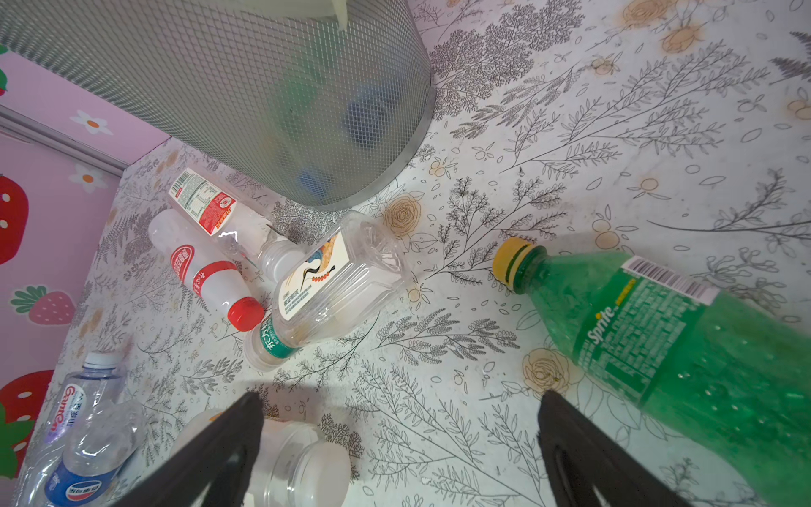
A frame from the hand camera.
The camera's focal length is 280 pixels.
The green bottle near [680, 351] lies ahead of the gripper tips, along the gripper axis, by 1.8 cm.
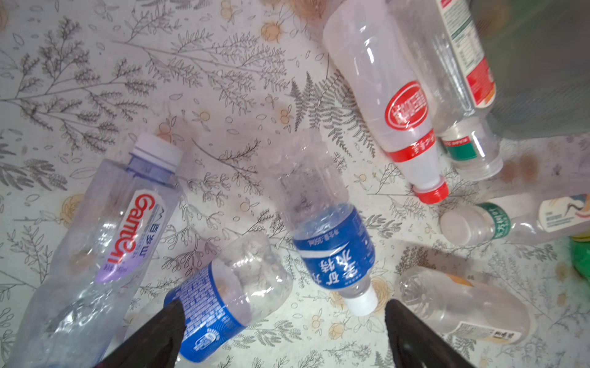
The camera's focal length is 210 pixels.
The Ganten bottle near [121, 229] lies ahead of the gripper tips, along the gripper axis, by 5.3 cm.
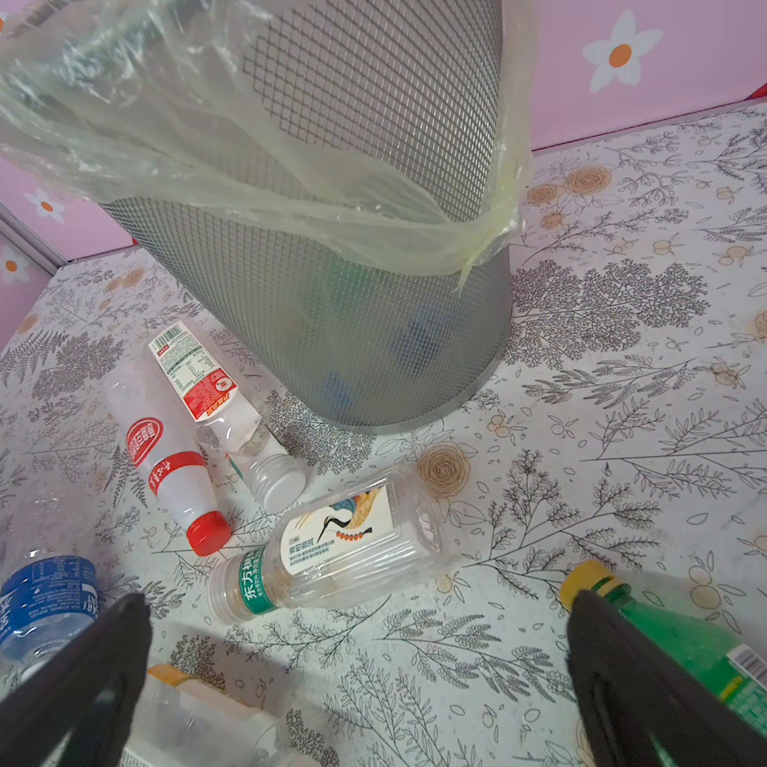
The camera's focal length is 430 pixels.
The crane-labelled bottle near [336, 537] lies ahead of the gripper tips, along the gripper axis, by 12.4 cm.
